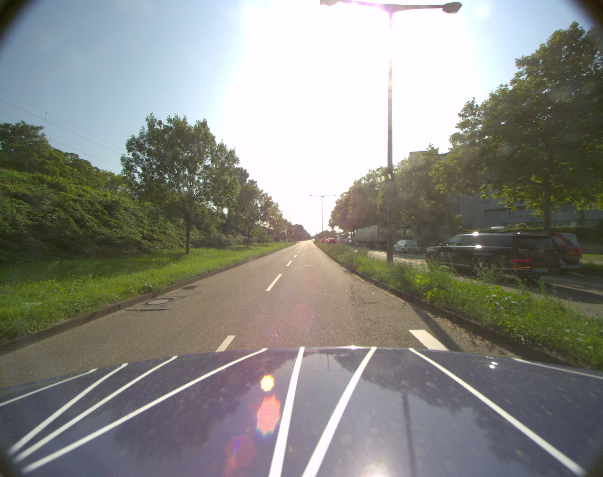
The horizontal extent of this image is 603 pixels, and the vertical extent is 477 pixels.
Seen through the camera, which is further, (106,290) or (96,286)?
(96,286)

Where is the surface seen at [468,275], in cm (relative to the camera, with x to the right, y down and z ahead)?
(726, 153, 927)

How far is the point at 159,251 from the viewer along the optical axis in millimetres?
15476

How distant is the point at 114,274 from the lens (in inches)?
315

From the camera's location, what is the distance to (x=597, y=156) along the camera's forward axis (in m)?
10.3

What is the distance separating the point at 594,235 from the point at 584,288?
92.9ft

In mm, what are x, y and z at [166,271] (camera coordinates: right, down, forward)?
(-5511, 1227, 8569)

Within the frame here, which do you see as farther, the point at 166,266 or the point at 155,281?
the point at 166,266

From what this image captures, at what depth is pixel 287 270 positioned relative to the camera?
11318mm

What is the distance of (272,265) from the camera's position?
13418 millimetres

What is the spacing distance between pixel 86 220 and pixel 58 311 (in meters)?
13.1

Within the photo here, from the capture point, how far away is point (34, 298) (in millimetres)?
4987

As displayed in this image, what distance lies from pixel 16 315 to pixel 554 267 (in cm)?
1277

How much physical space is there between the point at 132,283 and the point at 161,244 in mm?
11660

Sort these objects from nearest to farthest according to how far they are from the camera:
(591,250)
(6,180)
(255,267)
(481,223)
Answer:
(255,267), (6,180), (591,250), (481,223)

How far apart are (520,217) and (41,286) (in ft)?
225

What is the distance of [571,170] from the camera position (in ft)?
41.3

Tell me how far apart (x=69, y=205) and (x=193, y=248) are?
835 cm

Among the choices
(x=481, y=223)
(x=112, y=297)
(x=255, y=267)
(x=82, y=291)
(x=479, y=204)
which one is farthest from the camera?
(x=479, y=204)

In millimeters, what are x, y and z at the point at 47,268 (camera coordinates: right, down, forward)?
(-9724, 1067, 8076)

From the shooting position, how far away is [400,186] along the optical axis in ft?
89.2

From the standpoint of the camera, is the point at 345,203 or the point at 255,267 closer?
the point at 255,267

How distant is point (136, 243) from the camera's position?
560 inches
